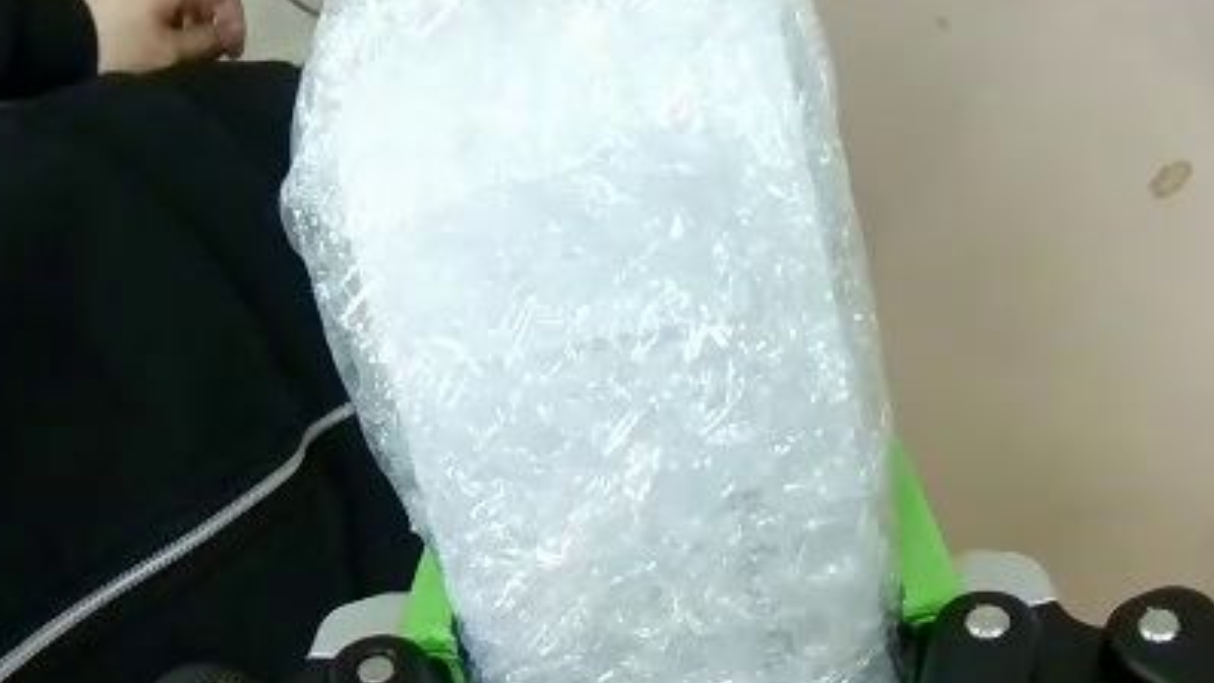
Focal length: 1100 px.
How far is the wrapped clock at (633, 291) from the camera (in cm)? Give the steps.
Physical size ≈ 5.4 cm
Edges: (329, 347), (863, 249)
Size in the image = √((863 − 329)² + (347 − 249)²) = 543 px
Depth = focal length × physical size ÷ size in the image = 1100 × 5.4 ÷ 543 = 10.9 cm
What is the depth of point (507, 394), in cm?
10.5
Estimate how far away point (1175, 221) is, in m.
0.357
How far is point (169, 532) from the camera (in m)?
0.350
